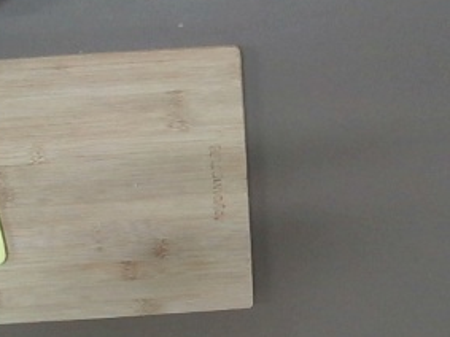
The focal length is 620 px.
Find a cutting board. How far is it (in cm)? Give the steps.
Pixel: (65, 185)
Edge pixels: (43, 58), (58, 320)
Size in the image = sqrt((58 - 43)^2 + (320 - 58)^2) = 262 px
True size ≈ 23.8 cm
Distance = focal length * true size / size in the image = 620 * 23.8 / 262 = 56.3 cm
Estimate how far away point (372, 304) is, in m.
0.580
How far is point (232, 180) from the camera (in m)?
0.541
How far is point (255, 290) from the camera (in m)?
0.575
